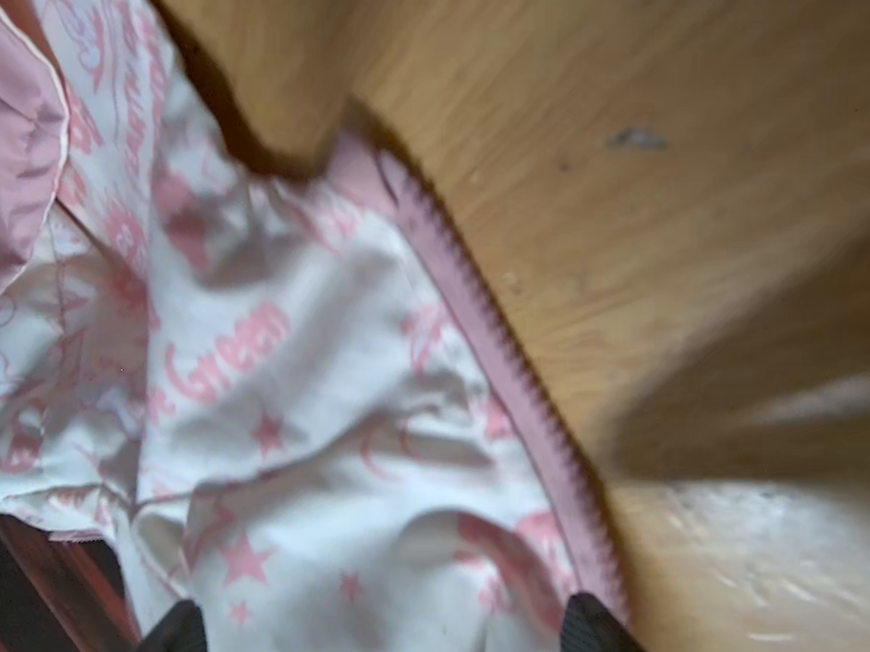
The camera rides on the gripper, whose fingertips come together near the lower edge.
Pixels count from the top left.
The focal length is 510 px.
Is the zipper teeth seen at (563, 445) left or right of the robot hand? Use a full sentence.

Relative to the gripper, the zipper teeth seen at (563, 445) is on the right.

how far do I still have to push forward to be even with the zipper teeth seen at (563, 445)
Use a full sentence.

Counting only the direction the gripper points, the zipper teeth seen at (563, 445) is ahead of the jaw tips by 0.9 inches.

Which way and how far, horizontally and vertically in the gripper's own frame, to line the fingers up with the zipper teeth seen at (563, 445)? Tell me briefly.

You'd move 1.5 inches to the right and 0.9 inches up.

